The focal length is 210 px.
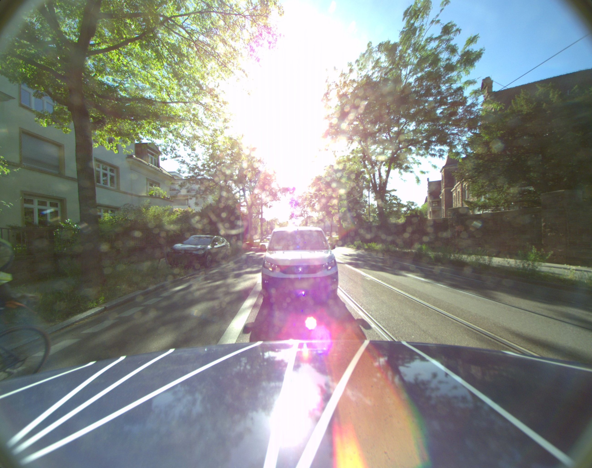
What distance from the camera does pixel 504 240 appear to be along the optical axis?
995cm

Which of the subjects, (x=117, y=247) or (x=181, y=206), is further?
(x=181, y=206)

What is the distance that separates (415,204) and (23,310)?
86.3 metres

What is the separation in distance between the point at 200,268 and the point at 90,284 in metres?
4.62

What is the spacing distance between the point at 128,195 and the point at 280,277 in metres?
19.4

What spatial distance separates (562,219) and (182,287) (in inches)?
556

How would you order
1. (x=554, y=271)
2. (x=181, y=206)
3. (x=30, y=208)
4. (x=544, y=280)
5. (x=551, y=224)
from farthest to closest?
(x=181, y=206) > (x=30, y=208) > (x=551, y=224) > (x=554, y=271) > (x=544, y=280)

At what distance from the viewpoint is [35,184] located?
11.0 m

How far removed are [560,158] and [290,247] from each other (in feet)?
45.4

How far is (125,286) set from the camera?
6.00m

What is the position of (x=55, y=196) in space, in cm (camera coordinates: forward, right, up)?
(1195, -1387, 227)

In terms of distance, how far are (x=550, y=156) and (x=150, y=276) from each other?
20369 mm

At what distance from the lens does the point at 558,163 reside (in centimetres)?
1072

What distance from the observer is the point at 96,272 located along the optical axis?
17.6ft

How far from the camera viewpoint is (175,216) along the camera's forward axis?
1894 cm

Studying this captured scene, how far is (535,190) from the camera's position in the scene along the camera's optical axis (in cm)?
1316

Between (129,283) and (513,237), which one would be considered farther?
(513,237)

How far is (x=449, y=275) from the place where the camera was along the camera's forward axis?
800 cm

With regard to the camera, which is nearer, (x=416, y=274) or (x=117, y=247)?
(x=416, y=274)

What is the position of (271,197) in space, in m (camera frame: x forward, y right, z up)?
(38.59, -4.82, 7.28)

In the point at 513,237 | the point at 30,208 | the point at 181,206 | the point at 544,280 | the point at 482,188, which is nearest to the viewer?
the point at 544,280

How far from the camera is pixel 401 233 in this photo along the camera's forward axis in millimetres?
19012

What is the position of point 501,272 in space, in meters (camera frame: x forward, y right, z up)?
(7.25, 7.13, -1.25)
